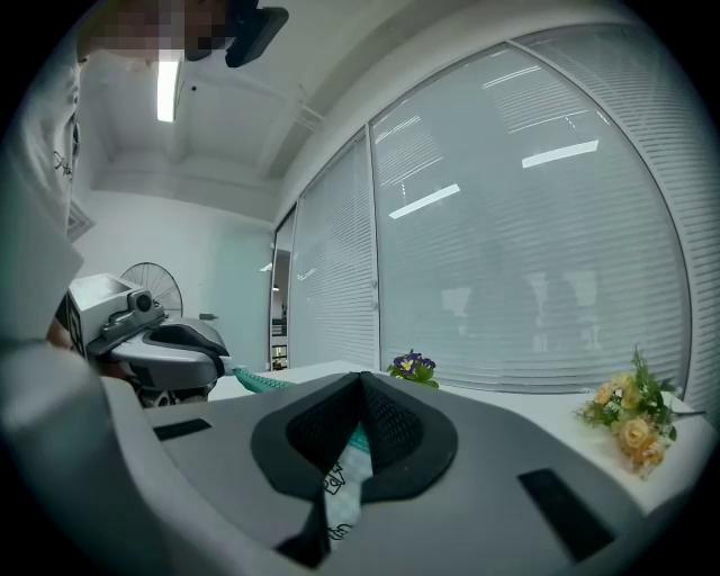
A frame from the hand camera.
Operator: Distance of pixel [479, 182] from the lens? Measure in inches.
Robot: 17.7 in
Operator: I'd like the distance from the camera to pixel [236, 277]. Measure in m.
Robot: 1.914 m
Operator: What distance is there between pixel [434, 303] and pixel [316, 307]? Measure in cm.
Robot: 80.0 cm
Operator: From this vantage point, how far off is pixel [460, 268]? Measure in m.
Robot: 0.500 m
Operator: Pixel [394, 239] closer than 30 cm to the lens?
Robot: No
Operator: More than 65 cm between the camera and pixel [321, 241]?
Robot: Yes
